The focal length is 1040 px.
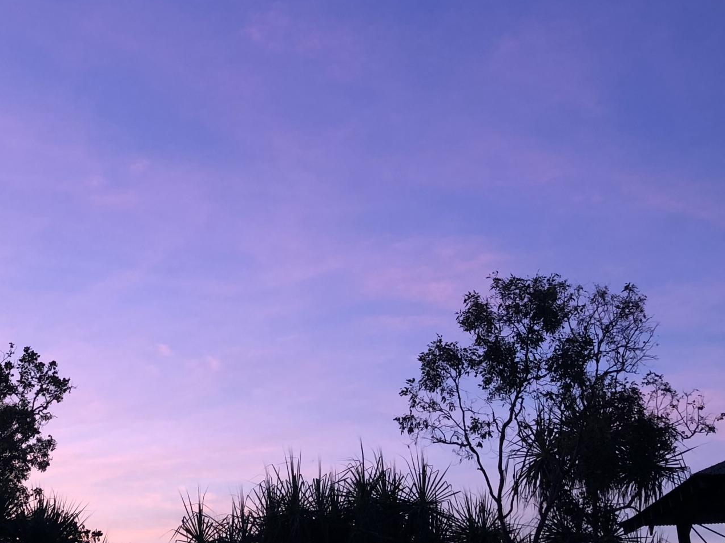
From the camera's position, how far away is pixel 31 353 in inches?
1478

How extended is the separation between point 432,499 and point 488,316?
5.77 meters

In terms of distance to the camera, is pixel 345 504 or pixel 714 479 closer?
pixel 714 479

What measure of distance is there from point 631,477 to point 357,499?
21.8 ft

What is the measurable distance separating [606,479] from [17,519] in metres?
14.1

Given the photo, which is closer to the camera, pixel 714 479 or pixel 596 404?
pixel 714 479

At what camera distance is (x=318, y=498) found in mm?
24281

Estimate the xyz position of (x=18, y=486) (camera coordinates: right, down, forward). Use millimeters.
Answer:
(-11877, 7454, 35478)

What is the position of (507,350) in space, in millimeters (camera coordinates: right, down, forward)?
(3815, 2099, 28064)

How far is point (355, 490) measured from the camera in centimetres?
2454

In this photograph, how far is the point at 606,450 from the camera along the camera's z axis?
25.6 metres

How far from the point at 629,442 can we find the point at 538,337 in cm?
378

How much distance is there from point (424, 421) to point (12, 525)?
36.0 ft

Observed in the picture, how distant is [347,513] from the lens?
24276 mm

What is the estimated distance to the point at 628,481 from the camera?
83.9 ft

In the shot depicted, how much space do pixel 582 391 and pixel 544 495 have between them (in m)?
3.19

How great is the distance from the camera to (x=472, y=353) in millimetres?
28352

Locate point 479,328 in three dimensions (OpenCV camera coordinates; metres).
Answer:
(3.11, 1.53, 28.33)

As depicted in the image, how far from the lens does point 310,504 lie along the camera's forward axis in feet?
79.7

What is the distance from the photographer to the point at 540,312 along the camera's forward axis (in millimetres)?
28092
